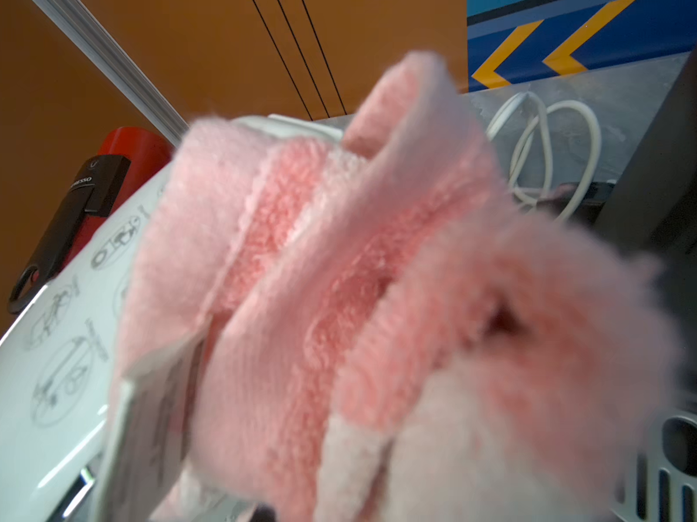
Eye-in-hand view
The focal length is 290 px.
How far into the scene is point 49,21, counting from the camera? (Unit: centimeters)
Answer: Around 45.8cm.
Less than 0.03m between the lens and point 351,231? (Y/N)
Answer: N.
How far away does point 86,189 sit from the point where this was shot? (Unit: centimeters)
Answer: Around 24.7cm.
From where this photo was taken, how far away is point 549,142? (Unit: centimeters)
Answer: Around 34.5cm.
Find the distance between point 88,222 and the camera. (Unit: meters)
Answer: Around 0.232m.
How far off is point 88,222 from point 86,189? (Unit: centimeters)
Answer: Around 3.8cm.
